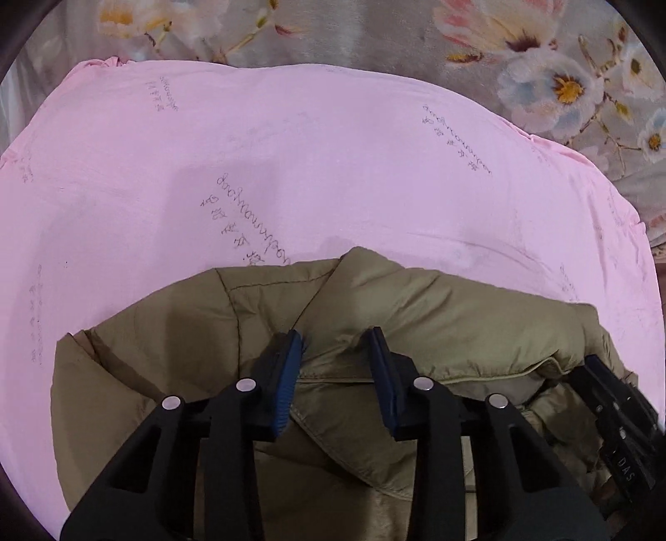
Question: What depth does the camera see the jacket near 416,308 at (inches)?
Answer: approx. 5.1 in

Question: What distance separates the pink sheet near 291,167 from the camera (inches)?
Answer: approx. 7.8 in

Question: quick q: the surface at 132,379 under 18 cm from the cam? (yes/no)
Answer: yes

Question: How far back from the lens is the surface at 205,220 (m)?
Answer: approx. 0.167 m

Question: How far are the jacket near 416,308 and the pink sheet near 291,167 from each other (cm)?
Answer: approx. 14.6 cm

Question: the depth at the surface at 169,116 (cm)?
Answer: approx. 19.3 cm

